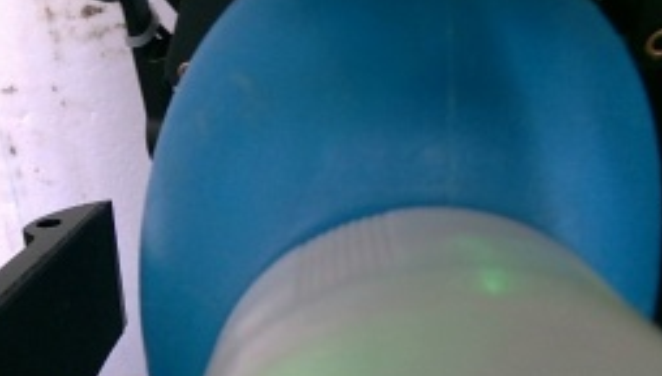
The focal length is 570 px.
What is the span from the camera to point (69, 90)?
0.959ft

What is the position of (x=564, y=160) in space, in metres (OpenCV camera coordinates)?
(0.025, -0.003, 0.061)

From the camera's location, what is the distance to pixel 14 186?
0.302 metres

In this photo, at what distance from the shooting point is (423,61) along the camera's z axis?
6.2cm

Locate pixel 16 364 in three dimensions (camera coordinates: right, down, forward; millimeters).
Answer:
(-41, 23, 71)

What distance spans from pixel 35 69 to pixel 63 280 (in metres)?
0.244

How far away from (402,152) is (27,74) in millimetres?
286

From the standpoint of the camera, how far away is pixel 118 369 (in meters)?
0.333

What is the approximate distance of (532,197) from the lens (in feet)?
0.198

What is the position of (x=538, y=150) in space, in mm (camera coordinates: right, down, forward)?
(22, -4, 61)

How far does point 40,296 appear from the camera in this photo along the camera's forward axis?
78 millimetres

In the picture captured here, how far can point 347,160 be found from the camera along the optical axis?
61 millimetres

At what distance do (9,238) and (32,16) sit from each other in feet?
0.397

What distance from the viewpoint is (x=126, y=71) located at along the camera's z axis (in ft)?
0.960

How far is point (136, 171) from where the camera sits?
1.002 ft

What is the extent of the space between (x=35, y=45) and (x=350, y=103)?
10.93 inches
